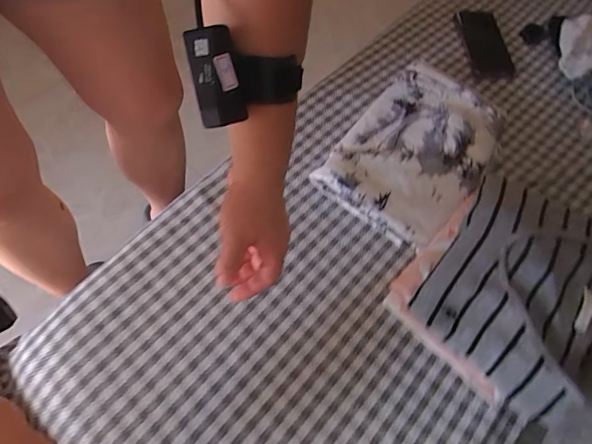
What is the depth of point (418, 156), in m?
0.59
